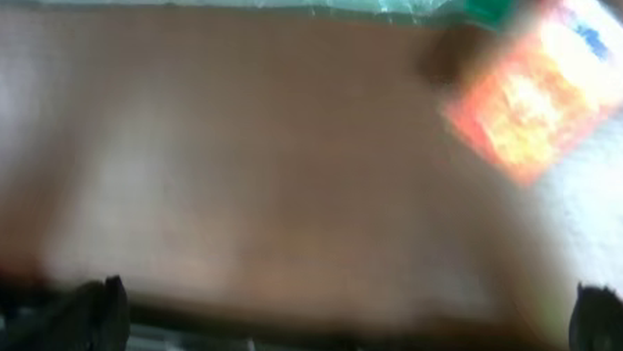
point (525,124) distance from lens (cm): 19.3
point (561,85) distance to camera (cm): 18.2
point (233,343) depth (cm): 34.8
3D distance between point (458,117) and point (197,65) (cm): 13.6
